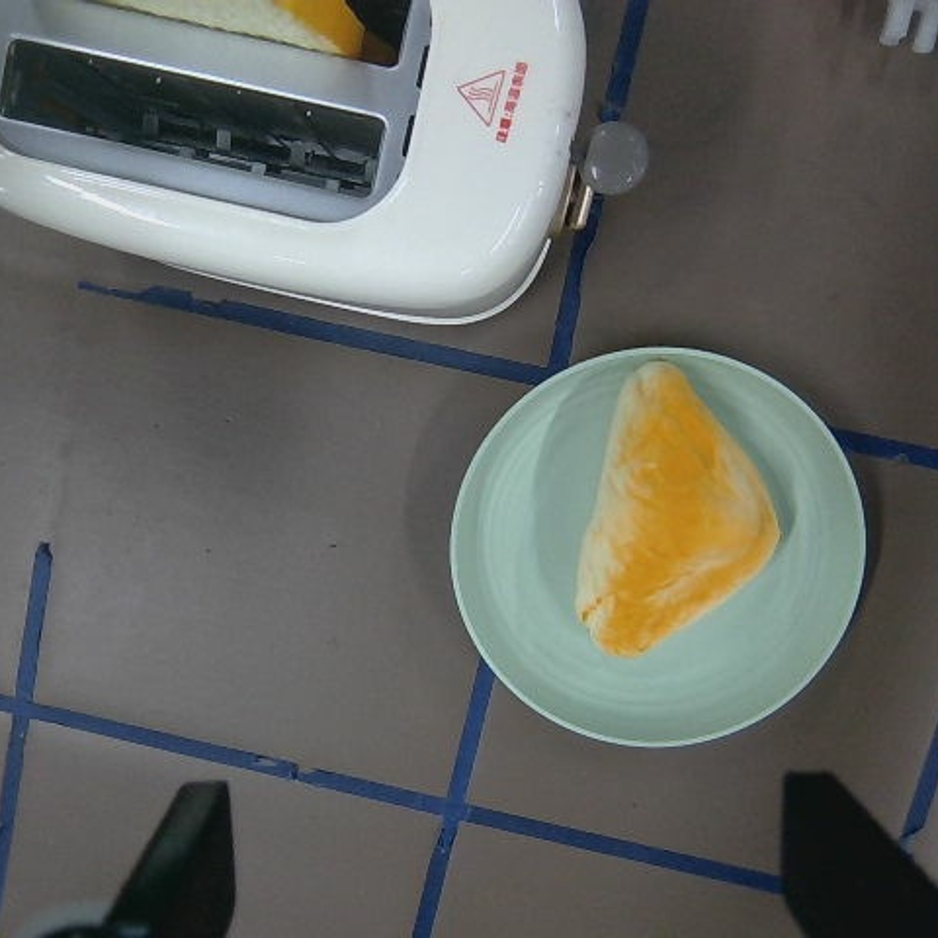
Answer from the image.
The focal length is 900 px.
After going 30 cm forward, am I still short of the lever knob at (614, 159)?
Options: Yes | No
No
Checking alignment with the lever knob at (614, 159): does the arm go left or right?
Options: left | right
right
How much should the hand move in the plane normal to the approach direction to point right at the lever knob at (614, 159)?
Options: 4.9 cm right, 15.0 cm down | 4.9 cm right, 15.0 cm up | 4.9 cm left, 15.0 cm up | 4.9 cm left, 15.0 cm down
4.9 cm right, 15.0 cm up
